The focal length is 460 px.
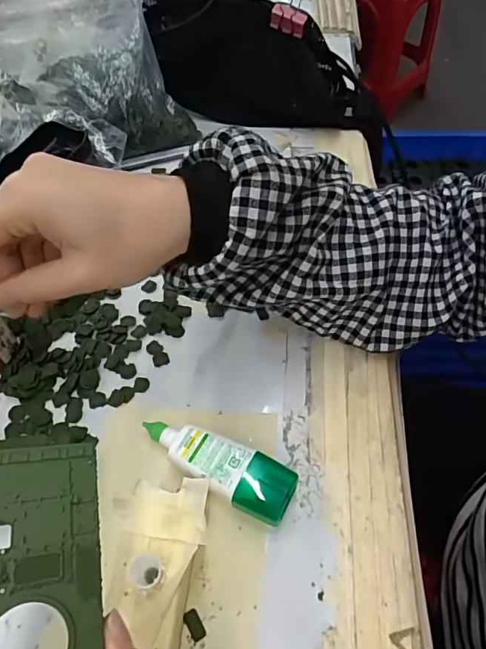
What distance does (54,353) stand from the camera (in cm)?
33.2

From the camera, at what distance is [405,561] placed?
257 millimetres

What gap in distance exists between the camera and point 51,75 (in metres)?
0.423

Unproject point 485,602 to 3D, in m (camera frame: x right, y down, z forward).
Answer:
(0.167, 0.191, 0.316)

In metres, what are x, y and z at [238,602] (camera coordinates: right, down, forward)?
(-0.002, 0.149, 0.249)

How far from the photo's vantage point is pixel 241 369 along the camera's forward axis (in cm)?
32.7

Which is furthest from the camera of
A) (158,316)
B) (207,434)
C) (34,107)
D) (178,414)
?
(34,107)

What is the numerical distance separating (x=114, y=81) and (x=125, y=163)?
0.070 meters

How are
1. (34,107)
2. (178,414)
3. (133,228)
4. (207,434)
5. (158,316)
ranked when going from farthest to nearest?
1. (34,107)
2. (158,316)
3. (178,414)
4. (207,434)
5. (133,228)

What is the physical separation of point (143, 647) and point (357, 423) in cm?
17.1

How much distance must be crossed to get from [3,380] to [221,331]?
155 millimetres

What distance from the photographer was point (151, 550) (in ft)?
0.764

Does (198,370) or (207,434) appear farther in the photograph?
(198,370)

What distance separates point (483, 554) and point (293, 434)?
166 mm

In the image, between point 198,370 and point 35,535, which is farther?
point 198,370

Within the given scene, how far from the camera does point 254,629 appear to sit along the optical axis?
241mm

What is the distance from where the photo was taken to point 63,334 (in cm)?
34.4

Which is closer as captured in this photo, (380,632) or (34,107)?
(380,632)

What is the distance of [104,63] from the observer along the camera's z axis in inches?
16.30

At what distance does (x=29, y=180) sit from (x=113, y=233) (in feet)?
0.143

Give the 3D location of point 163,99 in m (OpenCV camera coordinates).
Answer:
(-0.076, -0.214, 0.439)

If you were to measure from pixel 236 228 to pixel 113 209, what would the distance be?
0.060 m

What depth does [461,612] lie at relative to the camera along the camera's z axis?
13.93 inches
